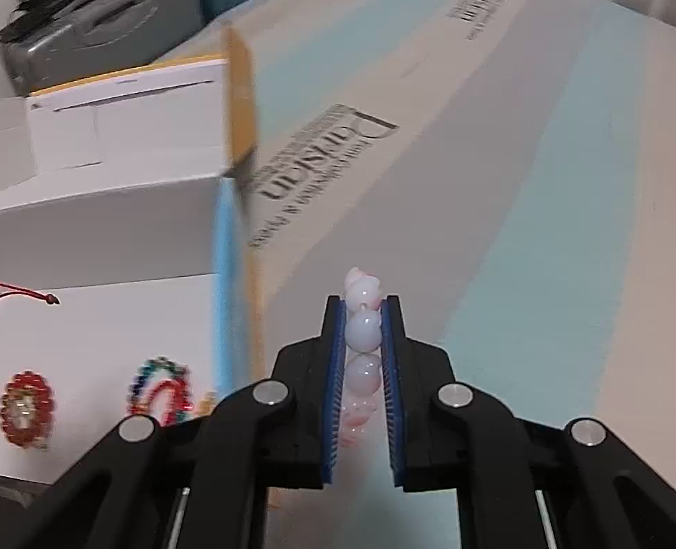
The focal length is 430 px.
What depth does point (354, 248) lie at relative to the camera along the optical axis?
42.0 centimetres

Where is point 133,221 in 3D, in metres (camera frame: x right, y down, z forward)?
(-0.178, -0.041, 0.343)

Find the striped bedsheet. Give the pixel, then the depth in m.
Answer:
(599,239), 0.405 m

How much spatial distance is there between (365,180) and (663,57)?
713 mm

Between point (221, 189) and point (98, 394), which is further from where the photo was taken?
point (98, 394)

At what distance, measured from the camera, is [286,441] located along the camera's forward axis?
7.2cm

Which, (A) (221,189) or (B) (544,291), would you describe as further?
(B) (544,291)

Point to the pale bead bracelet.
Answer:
(363, 352)

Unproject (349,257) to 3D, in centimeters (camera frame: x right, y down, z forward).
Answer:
(1.1, -1.7, 41.3)

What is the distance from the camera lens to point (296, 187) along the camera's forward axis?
1.555ft

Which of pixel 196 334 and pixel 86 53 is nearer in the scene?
pixel 196 334

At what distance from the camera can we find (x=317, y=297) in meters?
0.39

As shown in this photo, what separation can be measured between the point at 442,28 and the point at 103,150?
62.9cm

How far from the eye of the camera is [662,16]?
2.271ft

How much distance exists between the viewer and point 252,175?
1.602 feet

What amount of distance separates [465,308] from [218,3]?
900 mm

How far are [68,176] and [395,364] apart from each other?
58.3 centimetres

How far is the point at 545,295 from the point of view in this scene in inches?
14.65

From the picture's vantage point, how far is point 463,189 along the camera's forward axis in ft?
1.51
